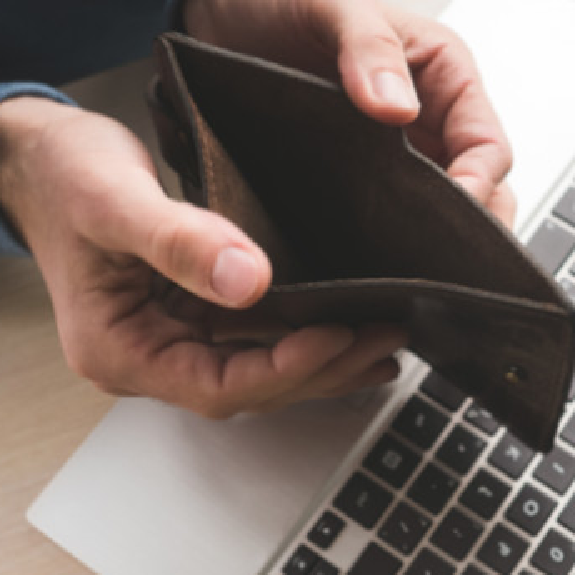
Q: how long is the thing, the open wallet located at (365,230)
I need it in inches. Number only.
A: 4.5
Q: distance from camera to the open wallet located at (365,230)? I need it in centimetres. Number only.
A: 34.5
